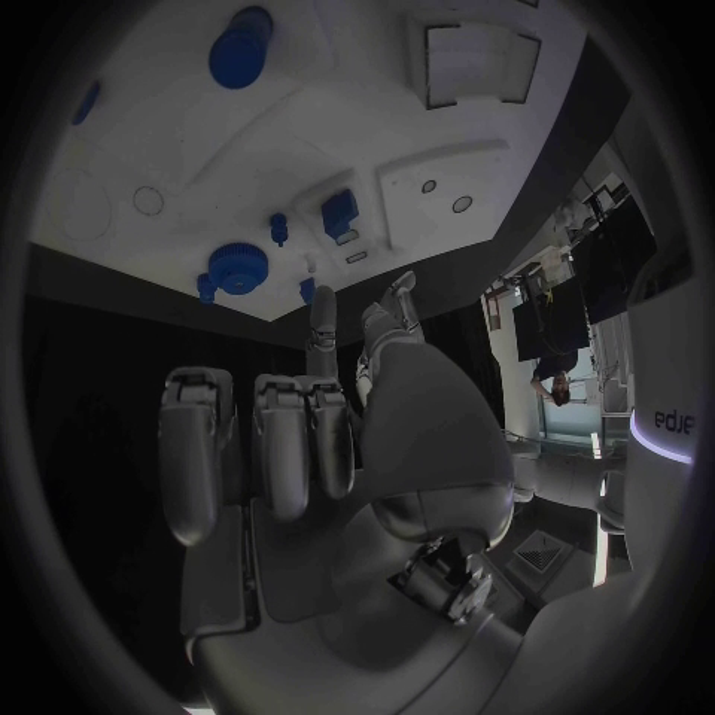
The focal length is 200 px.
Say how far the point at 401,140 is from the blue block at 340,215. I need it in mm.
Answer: 62mm.
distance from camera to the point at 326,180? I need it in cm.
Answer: 12.6cm.
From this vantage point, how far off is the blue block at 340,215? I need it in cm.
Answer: 13.3cm.
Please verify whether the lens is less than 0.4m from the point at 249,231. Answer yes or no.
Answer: Yes.
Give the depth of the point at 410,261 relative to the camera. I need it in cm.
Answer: 26.9cm.
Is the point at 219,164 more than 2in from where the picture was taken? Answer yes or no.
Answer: Yes.
